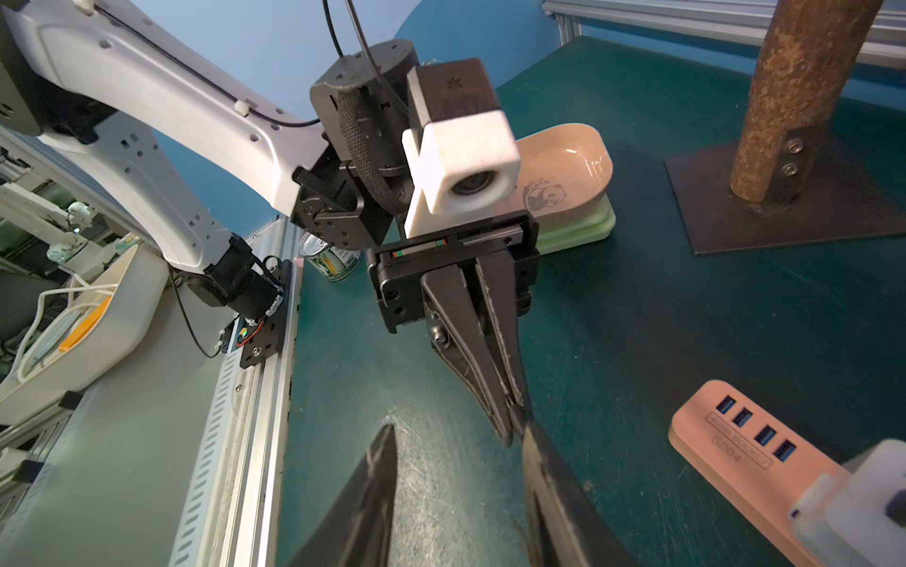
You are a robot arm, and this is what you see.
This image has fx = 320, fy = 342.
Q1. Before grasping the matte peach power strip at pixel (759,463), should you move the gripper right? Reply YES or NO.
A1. YES

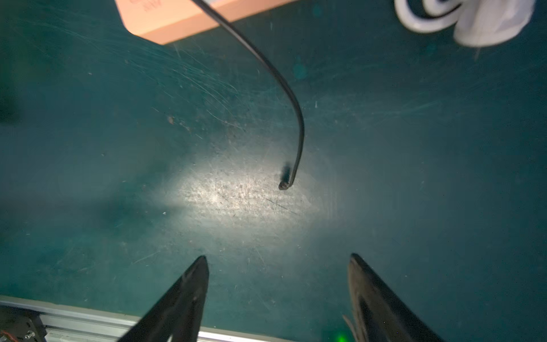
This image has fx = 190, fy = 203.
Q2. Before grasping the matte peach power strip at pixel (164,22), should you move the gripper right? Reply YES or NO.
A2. NO

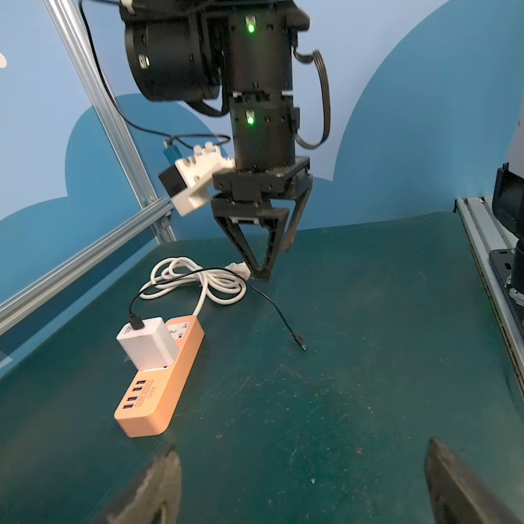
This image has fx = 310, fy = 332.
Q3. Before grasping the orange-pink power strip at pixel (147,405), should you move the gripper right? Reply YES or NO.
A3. NO

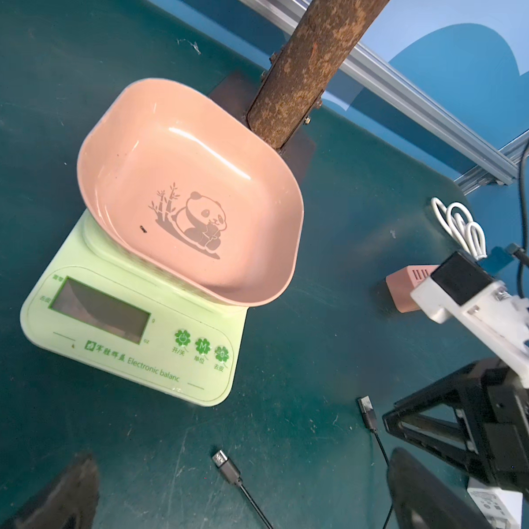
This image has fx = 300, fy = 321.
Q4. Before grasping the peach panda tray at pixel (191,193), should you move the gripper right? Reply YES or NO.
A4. NO

